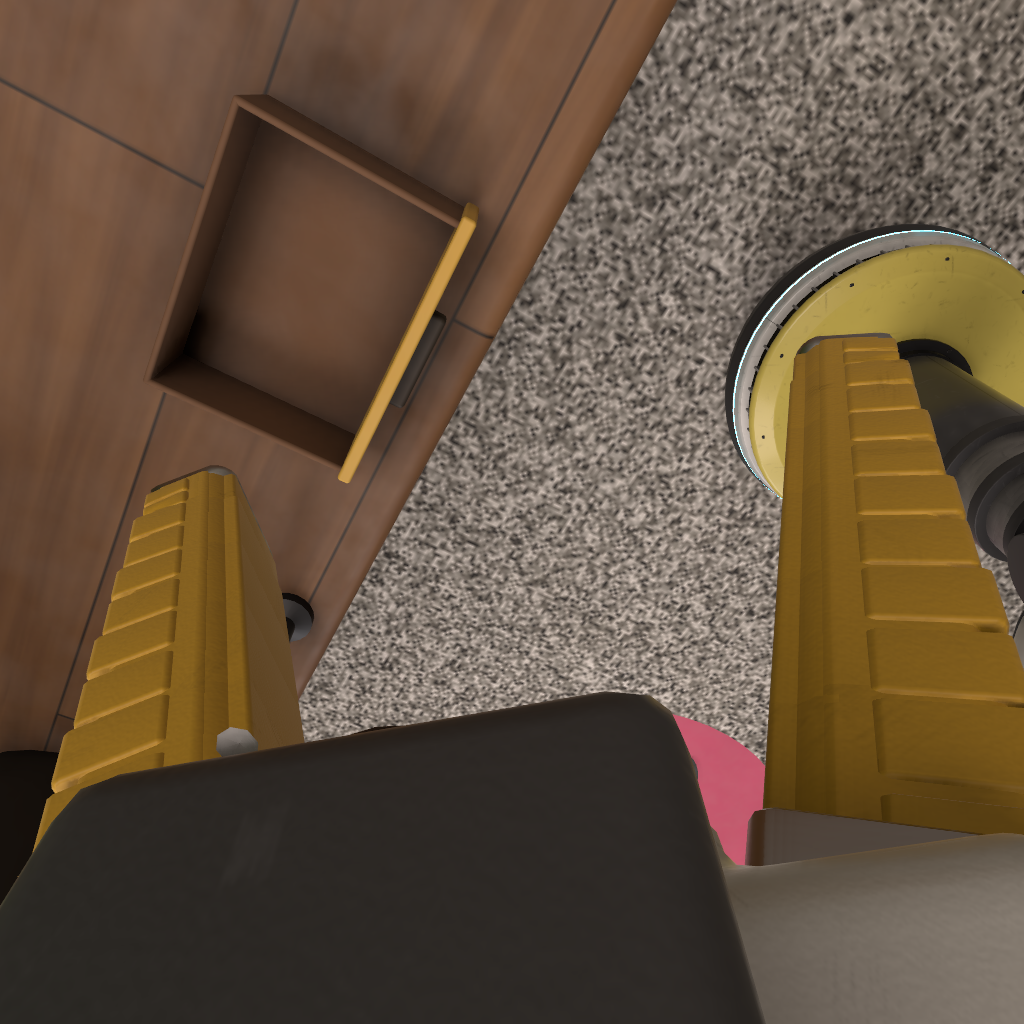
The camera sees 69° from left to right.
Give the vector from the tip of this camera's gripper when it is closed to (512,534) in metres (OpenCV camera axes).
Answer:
(0.000, 0.058, 1.367)

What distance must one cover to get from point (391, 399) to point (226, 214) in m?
0.134

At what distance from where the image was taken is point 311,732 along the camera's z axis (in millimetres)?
1803

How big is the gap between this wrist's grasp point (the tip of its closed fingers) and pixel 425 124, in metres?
0.310

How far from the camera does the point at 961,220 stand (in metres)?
1.246

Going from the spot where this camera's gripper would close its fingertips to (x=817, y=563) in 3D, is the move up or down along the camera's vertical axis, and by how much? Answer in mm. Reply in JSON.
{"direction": "down", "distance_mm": 18}

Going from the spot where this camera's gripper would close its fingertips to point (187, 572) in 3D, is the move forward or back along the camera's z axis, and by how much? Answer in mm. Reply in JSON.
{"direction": "back", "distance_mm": 45}

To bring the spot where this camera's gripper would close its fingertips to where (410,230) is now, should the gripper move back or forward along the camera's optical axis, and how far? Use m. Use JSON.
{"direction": "forward", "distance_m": 0.255}

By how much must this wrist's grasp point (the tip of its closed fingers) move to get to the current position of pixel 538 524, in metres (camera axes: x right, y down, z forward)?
(0.053, 0.038, 1.356)

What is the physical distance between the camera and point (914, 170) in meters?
1.207

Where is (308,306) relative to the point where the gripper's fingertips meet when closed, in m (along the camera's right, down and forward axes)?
(-0.122, -0.111, 0.276)

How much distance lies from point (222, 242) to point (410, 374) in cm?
13.2

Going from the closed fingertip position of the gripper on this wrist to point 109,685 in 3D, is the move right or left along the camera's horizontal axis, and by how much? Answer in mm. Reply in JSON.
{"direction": "left", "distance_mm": 55}

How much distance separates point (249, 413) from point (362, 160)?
0.512 ft

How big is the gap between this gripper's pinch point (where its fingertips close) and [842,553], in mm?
89

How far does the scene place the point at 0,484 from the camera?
507mm

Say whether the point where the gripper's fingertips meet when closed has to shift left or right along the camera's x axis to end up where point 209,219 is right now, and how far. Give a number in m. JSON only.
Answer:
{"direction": "left", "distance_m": 0.157}

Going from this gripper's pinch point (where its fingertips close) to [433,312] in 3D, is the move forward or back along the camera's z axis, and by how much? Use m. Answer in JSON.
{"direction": "forward", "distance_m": 0.228}

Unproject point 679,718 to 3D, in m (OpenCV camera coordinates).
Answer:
(0.403, 0.497, 1.796)

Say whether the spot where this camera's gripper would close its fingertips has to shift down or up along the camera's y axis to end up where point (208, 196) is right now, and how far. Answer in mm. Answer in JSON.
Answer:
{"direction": "up", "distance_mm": 144}
